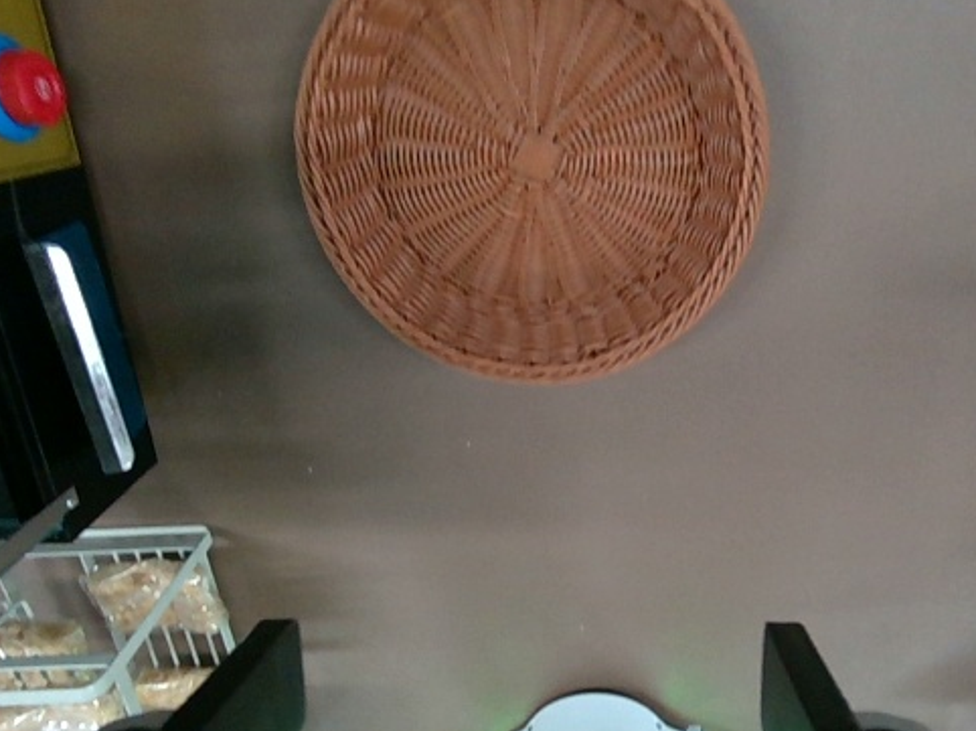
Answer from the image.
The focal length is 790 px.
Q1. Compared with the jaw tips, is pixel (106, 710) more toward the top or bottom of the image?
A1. bottom

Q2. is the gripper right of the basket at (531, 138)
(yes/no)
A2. yes

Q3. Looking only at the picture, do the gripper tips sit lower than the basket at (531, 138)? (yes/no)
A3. yes

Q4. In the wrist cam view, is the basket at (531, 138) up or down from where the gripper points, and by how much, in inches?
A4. 6.0 up

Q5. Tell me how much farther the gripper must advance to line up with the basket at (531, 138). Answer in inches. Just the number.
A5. 15.1

